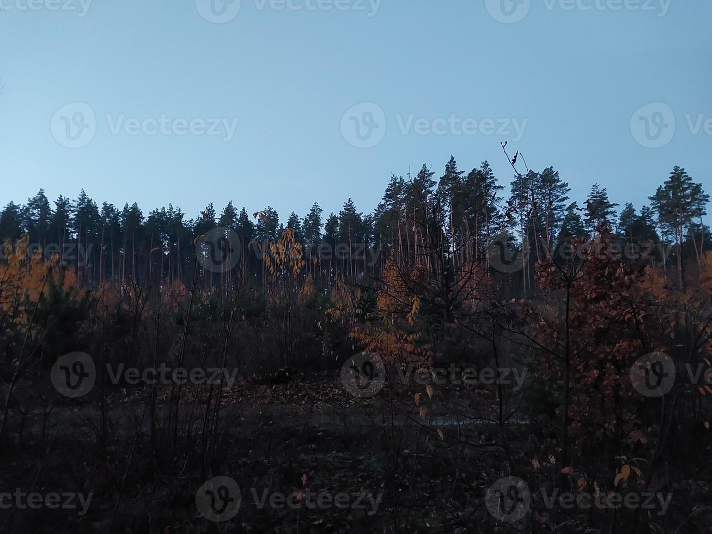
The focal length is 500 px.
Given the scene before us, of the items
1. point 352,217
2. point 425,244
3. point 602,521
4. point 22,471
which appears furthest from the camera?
point 352,217

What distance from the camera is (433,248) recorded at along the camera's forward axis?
8805 mm

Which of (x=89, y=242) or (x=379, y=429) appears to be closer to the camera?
(x=379, y=429)

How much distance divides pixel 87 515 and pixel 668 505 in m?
5.00

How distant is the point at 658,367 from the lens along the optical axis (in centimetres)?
432

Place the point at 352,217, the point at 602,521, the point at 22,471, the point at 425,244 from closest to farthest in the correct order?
the point at 602,521, the point at 22,471, the point at 425,244, the point at 352,217

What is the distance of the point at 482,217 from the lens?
28297mm

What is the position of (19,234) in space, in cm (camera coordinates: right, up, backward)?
(-2875, 277, -4269)

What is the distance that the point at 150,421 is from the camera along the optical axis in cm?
547

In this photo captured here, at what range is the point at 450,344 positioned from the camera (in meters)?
12.0

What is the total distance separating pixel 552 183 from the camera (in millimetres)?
8984

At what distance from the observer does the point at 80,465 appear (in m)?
4.86

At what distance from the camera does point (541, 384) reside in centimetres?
642

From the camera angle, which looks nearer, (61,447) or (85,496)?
(85,496)

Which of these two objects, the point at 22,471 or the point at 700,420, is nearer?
the point at 22,471

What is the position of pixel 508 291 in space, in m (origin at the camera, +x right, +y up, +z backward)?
(4.30, -0.70, -14.06)

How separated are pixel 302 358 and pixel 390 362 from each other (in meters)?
4.81

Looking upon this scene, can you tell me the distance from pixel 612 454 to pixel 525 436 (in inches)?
52.0

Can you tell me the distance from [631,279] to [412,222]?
8279 millimetres

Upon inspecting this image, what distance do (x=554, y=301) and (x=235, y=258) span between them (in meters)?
12.6

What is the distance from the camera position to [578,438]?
5594 millimetres

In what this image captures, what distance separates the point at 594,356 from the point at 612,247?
117 cm

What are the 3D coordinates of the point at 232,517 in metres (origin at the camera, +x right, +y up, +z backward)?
(-1.04, -2.12, -4.21)
